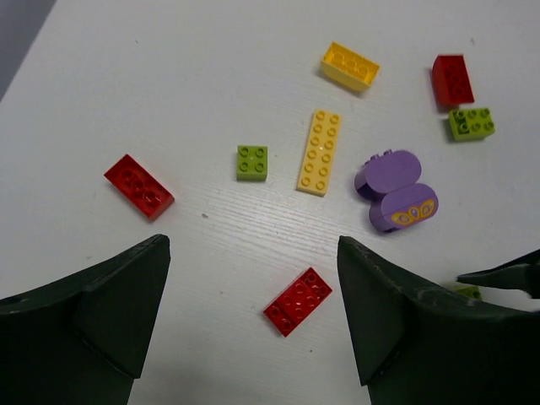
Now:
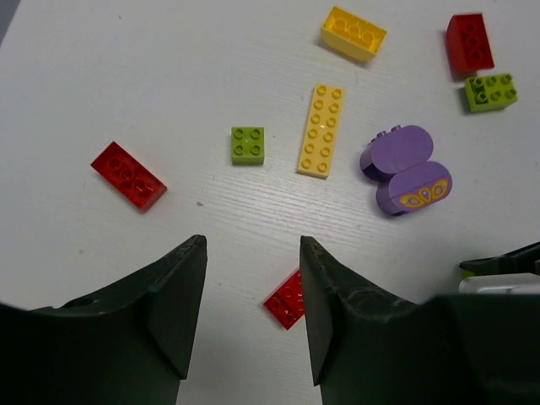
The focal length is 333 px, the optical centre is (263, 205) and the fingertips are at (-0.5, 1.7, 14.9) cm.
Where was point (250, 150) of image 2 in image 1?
[254, 167]
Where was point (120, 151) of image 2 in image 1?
[132, 163]
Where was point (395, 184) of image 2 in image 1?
[387, 202]
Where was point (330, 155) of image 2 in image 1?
[327, 175]
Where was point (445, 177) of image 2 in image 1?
[432, 198]
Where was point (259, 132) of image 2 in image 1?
[263, 151]
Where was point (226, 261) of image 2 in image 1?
[228, 270]
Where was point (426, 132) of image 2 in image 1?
[415, 157]
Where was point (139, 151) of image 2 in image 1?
[151, 164]
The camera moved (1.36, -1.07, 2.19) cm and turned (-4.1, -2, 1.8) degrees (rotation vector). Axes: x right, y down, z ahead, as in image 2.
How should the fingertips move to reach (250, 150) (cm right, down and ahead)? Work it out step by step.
In image 1: (254, 167)
Lens distortion: small
With the camera's turn undone = (254, 167) rotated by (4.1, 2, -1.8) degrees = (264, 143)
Disparity in x = 264 - 250 = 14 px
Pixels from centre = 264 - 263 = 1 px
Depth = (focal length * move right - pixels from centre * move ahead) / disparity = (333 * 1.36 - 1 * 2.19) / 14 = (452.88 - 2.19) / 14 = 450.69 / 14 = 32.2 cm
Right of the camera = (x - centre x) * depth / focal length = (250 - 263) * 32.2 / 333 = -1.3 cm
Down from the camera = (y - centre y) * depth / focal length = (150 - 205) * 32.2 / 333 = -5.3 cm
From the fingertips = (right, down, depth) - fingertips = (-1.3, -5.3, 32.2) - (-0.5, 1.7, 14.9) = (-0.8, -7.0, 17.3) cm
Between the fingers? no
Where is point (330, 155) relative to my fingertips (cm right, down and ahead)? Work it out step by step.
In image 1: (327, 175)
Lens distortion: small
With the camera's turn undone = (327, 175) rotated by (4.1, 2, -1.8) degrees = (338, 148)
Disparity in x = 338 - 330 = 8 px, too small to triangulate
Depth: about 33.0 cm
Right of the camera = (x - centre x) * depth / focal length = (330 - 263) * 33.0 / 333 = 6.6 cm
Down from the camera = (y - centre y) * depth / focal length = (155 - 205) * 33.0 / 333 = -5.0 cm
From the fingertips = (right, down, depth) - fingertips = (6.6, -5.0, 33.0) - (-0.5, 1.7, 14.9) = (7.1, -6.7, 18.1) cm
Between the fingers? no
